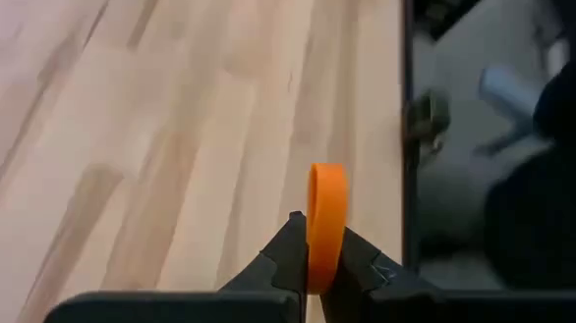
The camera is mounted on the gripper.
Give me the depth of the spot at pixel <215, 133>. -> 320 millimeters
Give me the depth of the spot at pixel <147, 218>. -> 269 millimeters
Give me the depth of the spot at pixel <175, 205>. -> 281 millimeters
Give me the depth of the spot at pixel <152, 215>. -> 271 millimeters
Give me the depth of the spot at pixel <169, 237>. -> 270 millimeters
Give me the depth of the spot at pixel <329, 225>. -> 74 millimeters
